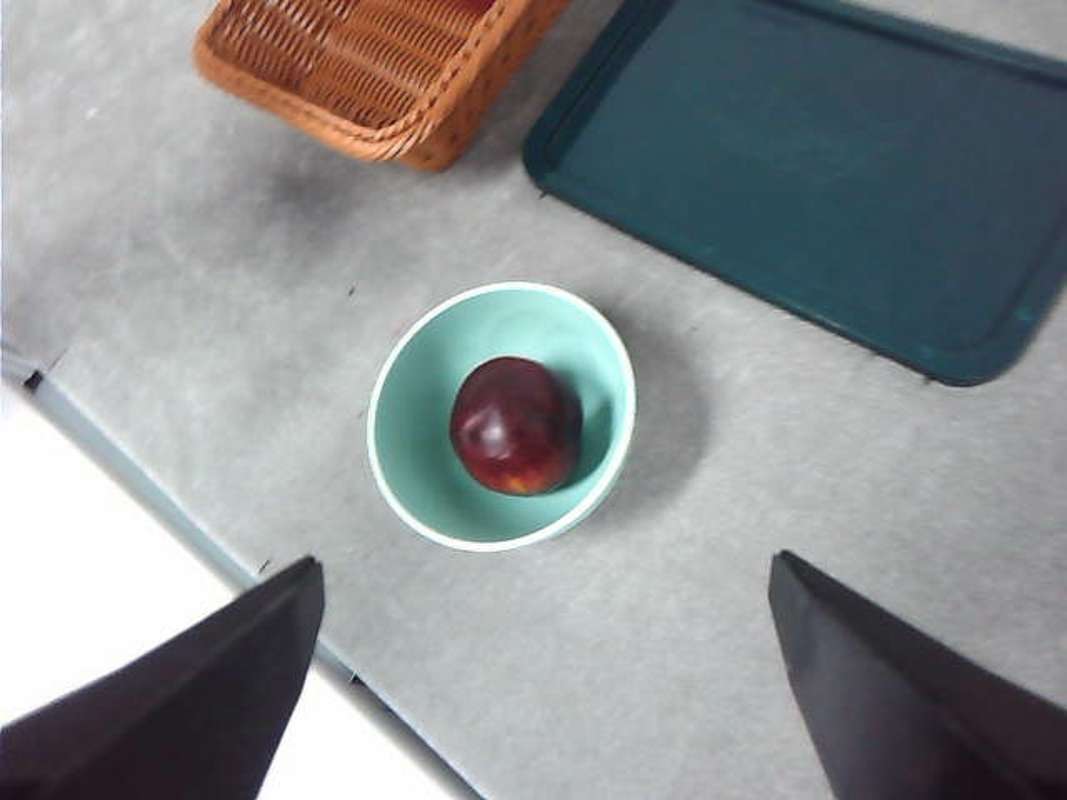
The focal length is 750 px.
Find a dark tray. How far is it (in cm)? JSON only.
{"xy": [854, 162], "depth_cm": 36.1}
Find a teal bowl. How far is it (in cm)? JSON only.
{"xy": [530, 320], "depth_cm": 35.1}
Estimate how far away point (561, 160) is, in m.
0.415
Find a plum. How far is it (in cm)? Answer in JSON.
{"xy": [517, 415], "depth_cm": 31.7}
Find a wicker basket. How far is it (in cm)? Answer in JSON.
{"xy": [387, 79], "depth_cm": 47.0}
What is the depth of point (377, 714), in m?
0.348
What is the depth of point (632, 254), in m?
0.387
